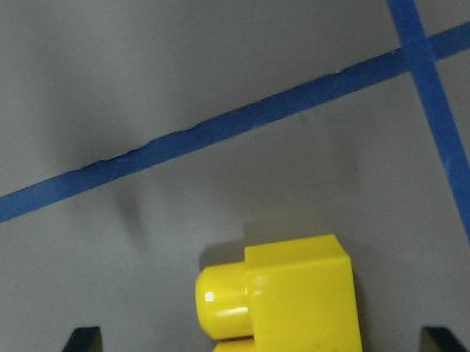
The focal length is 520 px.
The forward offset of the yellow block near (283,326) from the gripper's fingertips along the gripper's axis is 2.7 centimetres.
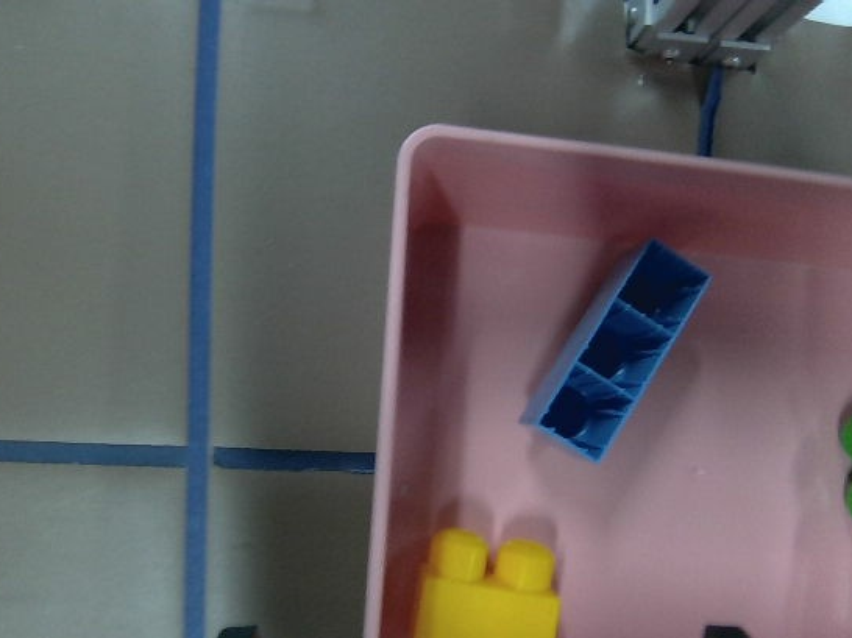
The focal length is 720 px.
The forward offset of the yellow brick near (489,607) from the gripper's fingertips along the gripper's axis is 15.6 centimetres.
